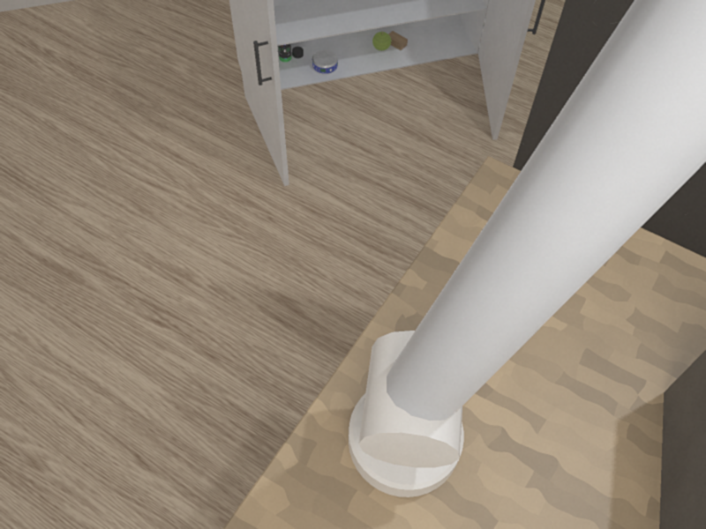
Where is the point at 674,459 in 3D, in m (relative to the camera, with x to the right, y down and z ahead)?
(0.328, 0.199, 0.737)

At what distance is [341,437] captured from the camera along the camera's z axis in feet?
2.558

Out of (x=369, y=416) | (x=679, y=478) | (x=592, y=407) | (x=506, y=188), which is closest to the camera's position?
(x=369, y=416)

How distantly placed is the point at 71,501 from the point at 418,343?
136.2cm

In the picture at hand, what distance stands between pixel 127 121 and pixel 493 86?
114.7 centimetres

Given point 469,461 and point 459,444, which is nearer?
point 459,444

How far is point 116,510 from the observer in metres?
1.628

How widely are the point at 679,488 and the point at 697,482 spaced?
0.042 meters

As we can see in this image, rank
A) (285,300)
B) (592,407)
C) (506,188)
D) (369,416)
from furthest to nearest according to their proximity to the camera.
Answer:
(285,300)
(506,188)
(592,407)
(369,416)

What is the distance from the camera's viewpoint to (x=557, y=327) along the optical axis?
2.814 feet

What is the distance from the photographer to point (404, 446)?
0.644 metres

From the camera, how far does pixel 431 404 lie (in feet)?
1.950

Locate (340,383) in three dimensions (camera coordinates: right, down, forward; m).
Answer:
(-0.014, 0.135, 0.813)

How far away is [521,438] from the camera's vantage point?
783 mm

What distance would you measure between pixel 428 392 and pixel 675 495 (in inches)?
12.44

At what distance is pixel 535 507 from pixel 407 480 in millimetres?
140

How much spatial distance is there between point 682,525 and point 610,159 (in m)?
0.493

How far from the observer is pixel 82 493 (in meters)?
1.647

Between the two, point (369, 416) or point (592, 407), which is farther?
point (592, 407)

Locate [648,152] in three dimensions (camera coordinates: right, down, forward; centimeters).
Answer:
(13.1, -5.0, 32.1)

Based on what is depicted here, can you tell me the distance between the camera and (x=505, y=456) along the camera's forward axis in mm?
772

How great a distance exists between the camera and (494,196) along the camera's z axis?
0.963 metres

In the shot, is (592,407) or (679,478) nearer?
(679,478)
